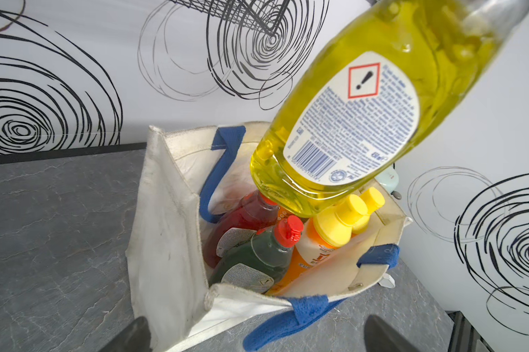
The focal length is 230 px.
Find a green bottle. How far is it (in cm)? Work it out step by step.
Location: (253, 265)
Edge pixels: (247, 239), (275, 282)
Size in pixels = sqrt((275 - 247)^2 + (282 - 239)^2) = 51 px
True size ≈ 6.9 cm
Depth = focal length * true size / size in pixels = 230 * 6.9 / 51 = 31.1 cm
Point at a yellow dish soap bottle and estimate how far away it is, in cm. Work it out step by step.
Location: (393, 73)
Edge pixels: (336, 35), (437, 126)
Size in pixels = sqrt((437 - 336)^2 + (126 - 35)^2) = 136 px
True size ≈ 7.9 cm
Depth = focal length * true size / size in pixels = 230 * 7.9 / 136 = 13.4 cm
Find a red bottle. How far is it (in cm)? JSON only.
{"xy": [255, 212], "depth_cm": 29.8}
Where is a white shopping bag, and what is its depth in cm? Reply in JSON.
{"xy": [189, 310], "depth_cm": 16.4}
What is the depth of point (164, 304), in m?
0.22
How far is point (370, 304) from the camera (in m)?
0.52
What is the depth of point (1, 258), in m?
0.28
